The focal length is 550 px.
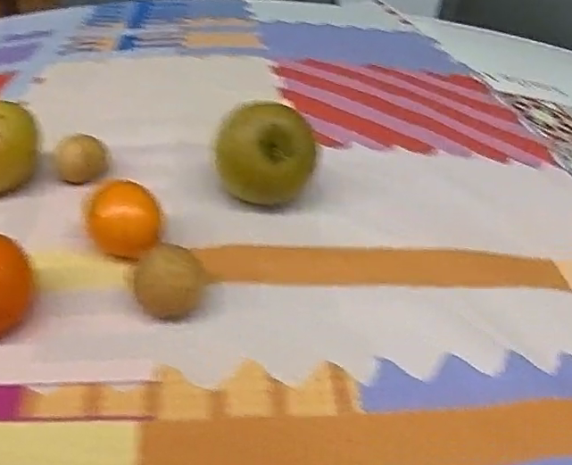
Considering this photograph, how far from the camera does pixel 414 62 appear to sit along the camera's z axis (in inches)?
19.62

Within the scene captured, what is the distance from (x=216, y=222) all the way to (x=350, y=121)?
149mm

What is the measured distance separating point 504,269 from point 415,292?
0.176 feet

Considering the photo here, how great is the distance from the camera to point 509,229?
272 millimetres

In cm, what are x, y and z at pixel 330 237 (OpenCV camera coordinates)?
(2.0, 0.2, 24.6)

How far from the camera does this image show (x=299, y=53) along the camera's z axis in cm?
47.5

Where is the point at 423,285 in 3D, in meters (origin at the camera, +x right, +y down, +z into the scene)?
(0.058, 0.020, 0.226)

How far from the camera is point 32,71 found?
0.421 m

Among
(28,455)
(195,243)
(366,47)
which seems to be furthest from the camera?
(366,47)

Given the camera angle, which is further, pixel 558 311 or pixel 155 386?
pixel 558 311

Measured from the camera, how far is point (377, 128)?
352 millimetres

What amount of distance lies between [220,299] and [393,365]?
68 mm

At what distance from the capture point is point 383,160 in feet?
1.036

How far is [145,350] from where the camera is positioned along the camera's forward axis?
182 mm

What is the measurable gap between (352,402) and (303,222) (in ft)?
0.333

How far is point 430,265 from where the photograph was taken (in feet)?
0.780

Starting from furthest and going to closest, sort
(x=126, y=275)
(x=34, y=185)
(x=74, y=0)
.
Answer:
1. (x=74, y=0)
2. (x=34, y=185)
3. (x=126, y=275)

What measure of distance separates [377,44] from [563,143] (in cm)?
21.9

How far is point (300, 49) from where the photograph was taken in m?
0.489

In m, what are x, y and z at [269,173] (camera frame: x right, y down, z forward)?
(-0.007, -0.026, 0.240)

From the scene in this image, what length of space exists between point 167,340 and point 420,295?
103 millimetres

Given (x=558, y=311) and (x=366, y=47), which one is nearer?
(x=558, y=311)

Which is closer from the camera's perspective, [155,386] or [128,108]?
[155,386]
